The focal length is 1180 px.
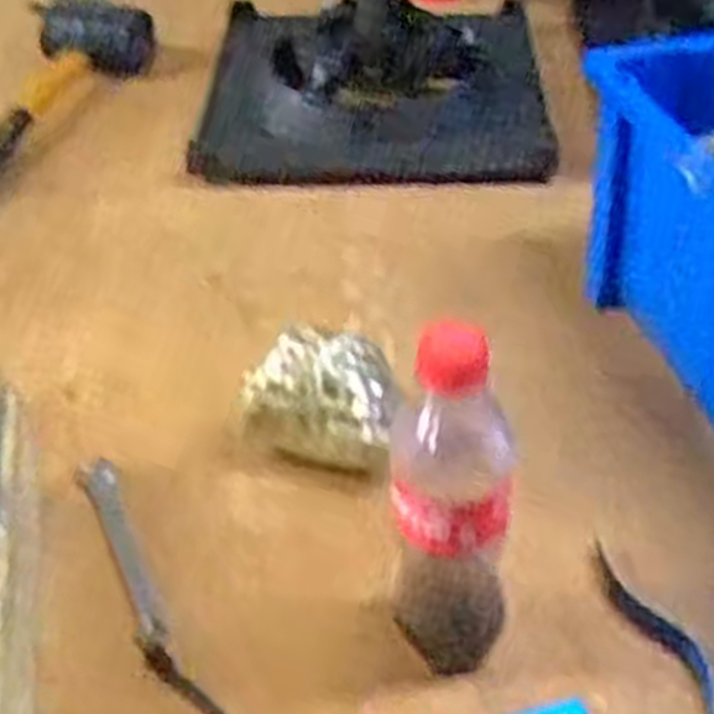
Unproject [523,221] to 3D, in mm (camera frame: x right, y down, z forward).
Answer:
(126, -103, 885)

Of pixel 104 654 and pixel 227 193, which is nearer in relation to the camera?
pixel 104 654

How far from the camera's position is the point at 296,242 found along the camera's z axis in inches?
33.39

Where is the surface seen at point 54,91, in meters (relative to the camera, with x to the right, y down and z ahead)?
(-0.271, -0.238, 1.049)

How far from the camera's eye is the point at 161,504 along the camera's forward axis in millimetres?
684

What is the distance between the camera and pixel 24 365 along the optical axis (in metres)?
0.760

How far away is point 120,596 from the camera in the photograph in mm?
633

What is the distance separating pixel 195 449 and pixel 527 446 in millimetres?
194

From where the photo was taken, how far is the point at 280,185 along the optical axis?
90.6 centimetres

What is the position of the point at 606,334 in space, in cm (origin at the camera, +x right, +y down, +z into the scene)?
(16.7, -1.6, 78.9)

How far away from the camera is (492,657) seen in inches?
23.36

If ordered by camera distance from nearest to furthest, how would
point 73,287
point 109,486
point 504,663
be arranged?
point 504,663 < point 109,486 < point 73,287

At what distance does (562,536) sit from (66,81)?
25.59 inches

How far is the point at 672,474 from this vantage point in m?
0.699

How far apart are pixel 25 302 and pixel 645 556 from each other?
444 mm

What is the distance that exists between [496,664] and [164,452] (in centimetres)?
23.4

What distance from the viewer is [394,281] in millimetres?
810

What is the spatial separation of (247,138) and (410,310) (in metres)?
0.222

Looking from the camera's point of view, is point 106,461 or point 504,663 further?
point 106,461

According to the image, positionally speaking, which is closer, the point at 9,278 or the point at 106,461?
the point at 106,461

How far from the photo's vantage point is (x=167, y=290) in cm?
82.7

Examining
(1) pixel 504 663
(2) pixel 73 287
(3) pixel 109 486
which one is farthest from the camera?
(2) pixel 73 287

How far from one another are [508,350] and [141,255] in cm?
27.7
